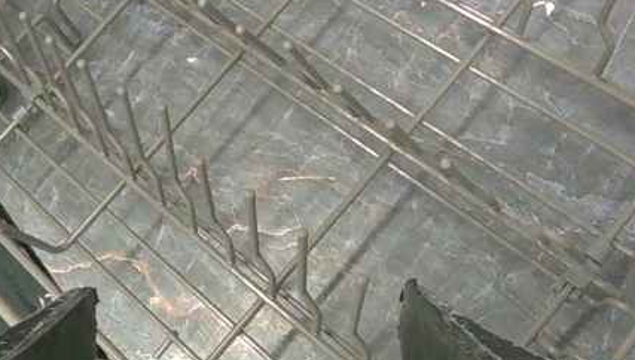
How far from the camera would you say the surface at (28, 97) is? Give it in centimetres.
Looks like 43.7 centimetres.
How far from the camera would you say the surface at (5, 200) is? Give it in centimetres.
Looks like 41.7 centimetres.
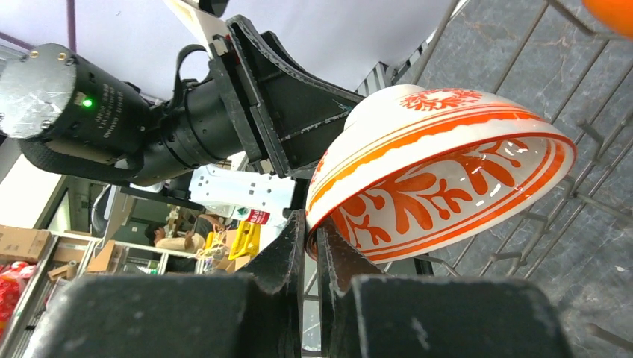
How far from the camera would you say the small green light near (87, 102) is? Give it in centimetres.
Looks like 17.3 centimetres.
How far from the camera would you say the marbled table near (597, 298) is? Give it in centimetres.
Looks like 23.1 centimetres.
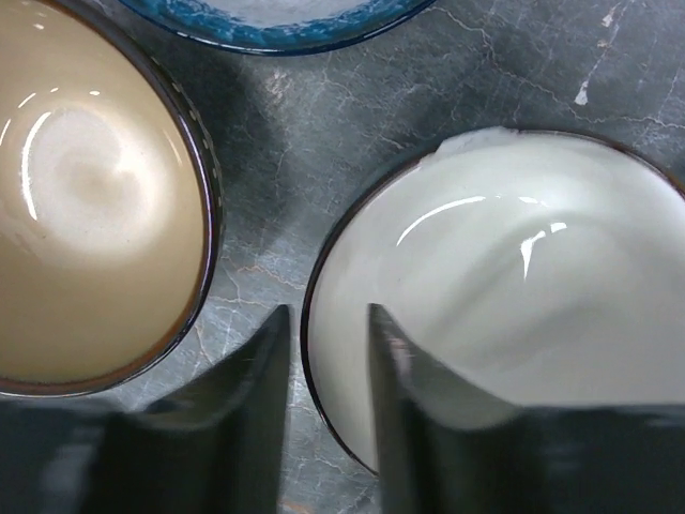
How far from the camera would you say the blue-rimmed bowl near (280, 27) is? Give it in centimetres.
Looks like 10.9 centimetres.
How far from the camera would you say the surface at (424, 80) is? Give it in centimetres.
Looks like 16.1 centimetres.
